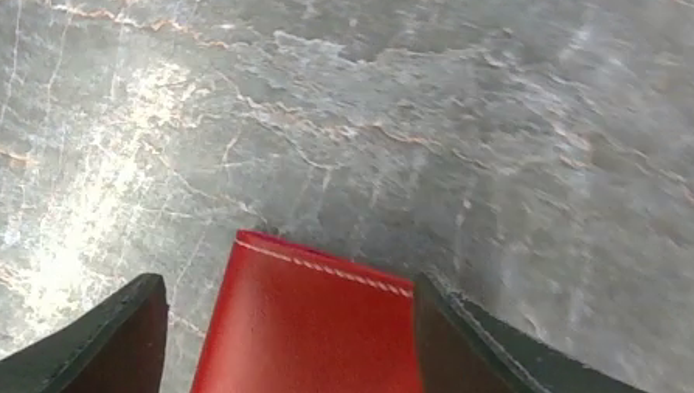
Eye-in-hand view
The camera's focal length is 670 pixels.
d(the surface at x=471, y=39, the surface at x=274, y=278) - 8.8cm
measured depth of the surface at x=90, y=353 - 9.3cm
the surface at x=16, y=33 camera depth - 19.8cm
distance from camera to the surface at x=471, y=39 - 19.6cm
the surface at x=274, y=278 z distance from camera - 18.4cm
